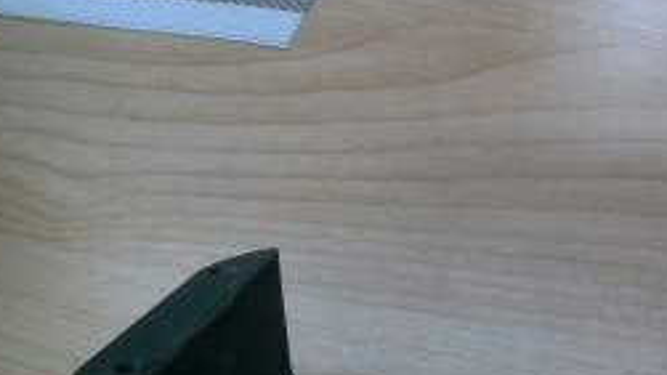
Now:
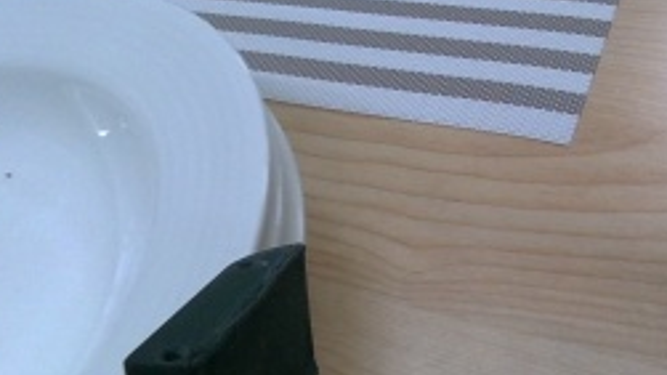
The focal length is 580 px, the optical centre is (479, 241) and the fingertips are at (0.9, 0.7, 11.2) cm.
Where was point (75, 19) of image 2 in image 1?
out of view
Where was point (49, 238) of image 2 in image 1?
out of view
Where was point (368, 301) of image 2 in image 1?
[6, 246]
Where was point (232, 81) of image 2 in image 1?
out of view
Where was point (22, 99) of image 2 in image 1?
out of view
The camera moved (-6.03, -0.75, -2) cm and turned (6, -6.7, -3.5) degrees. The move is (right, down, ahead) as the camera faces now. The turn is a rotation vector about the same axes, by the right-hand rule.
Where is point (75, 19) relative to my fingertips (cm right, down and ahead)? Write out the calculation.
Match in image 1: out of view, so can't triangulate
Estimated depth ≈ 16.4 cm
Right of the camera ≈ -11.6 cm
Down from the camera ≈ -6.3 cm
Offset = (right, down, depth) − fingertips = (-11.6, -6.3, 16.4) − (0.9, 0.7, 11.2) = (-12.5, -7.0, 5.2) cm
Between the fingers? no
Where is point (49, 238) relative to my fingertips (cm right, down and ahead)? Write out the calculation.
Match in image 1: out of view, so can't triangulate
Estimated depth ≈ 15.3 cm
Right of the camera ≈ -11.5 cm
Down from the camera ≈ -0.1 cm
Offset = (right, down, depth) − fingertips = (-11.5, -0.1, 15.3) − (0.9, 0.7, 11.2) = (-12.4, -0.8, 4.1) cm
Between the fingers? no
